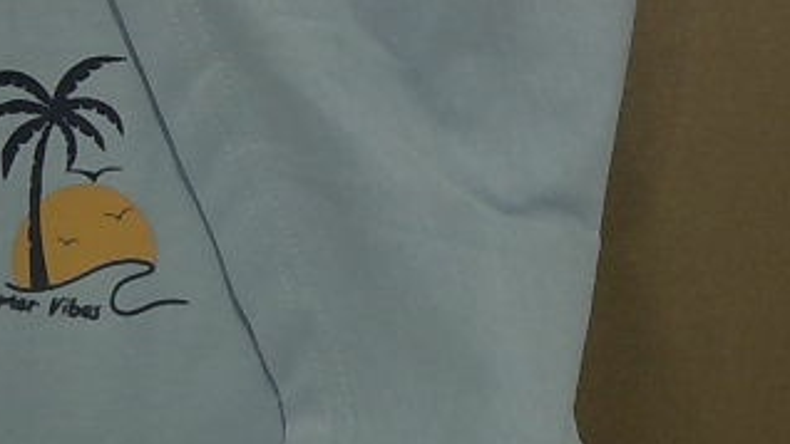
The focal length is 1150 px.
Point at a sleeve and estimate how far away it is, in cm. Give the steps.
Location: (376, 35)
Edge pixels: (147, 82), (613, 115)
Apparent span = sqrt((613 - 147)^2 + (115 - 82)^2) = 467 px
Real span: about 12.0 cm
Distance from the camera = focal length * real span / apparent span = 1150 * 12.0 / 467 = 29.6 cm
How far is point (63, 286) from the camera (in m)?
0.295
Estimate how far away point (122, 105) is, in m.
0.300
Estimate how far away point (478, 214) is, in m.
0.288
